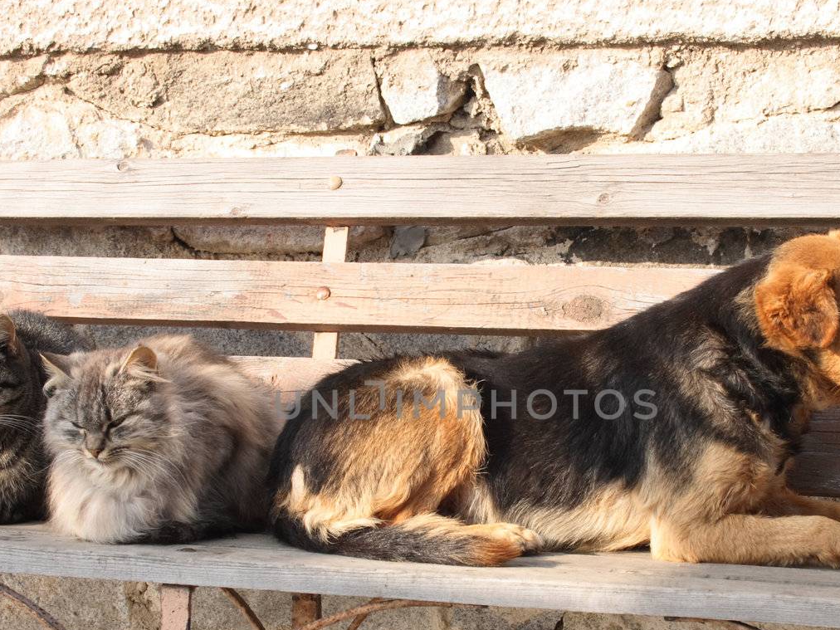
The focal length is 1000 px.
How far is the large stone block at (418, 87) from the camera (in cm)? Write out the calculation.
Endpoints: (380, 87), (468, 87)
Actual size ≈ 27.4 cm
Apparent size = 468 - 380 = 88 px
Distance from the camera = focal length * actual size / apparent size = 1000 * 27.4 / 88 = 311.4 cm
